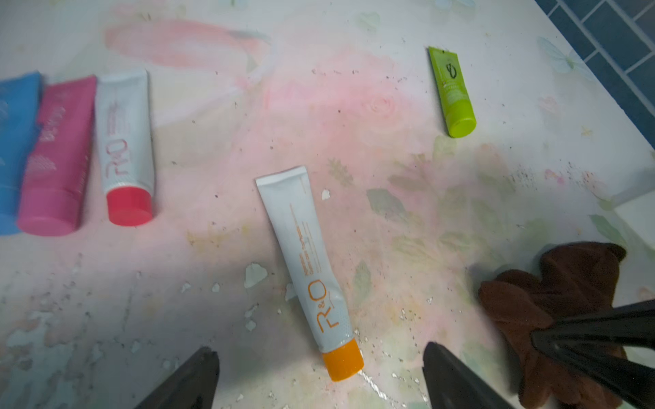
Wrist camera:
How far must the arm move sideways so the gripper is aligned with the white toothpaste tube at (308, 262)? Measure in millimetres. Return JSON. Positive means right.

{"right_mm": -12}

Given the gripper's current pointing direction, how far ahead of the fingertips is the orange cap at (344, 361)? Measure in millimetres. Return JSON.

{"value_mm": 43}

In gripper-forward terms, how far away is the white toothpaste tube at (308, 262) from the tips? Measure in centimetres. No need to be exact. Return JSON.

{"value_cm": 10}

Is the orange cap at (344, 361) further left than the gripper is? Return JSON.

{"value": false}

